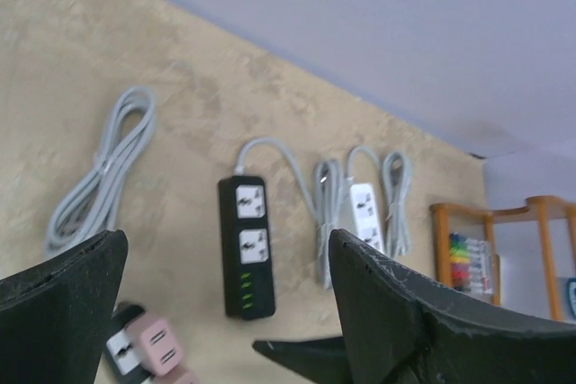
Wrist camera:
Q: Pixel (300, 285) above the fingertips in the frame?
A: No.
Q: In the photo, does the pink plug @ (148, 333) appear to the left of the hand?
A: yes
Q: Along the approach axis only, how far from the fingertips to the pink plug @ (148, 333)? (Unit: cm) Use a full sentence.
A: The along-axis distance from the fingertips to the pink plug @ (148, 333) works out to 2.9 cm.
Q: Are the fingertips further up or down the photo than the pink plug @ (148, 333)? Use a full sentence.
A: The fingertips are further up in the photo.
